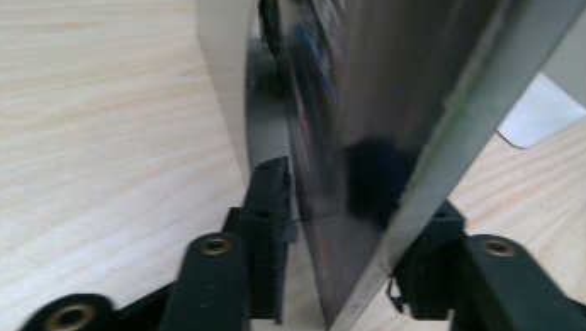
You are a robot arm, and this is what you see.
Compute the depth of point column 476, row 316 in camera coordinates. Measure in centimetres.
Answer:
6.6 cm.
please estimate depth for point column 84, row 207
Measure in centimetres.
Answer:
14.8 cm.
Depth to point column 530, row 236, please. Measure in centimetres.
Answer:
17.7 cm.
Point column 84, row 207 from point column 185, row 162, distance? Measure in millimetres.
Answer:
45 mm.
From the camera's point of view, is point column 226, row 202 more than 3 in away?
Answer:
Yes.
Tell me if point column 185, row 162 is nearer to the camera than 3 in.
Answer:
No.
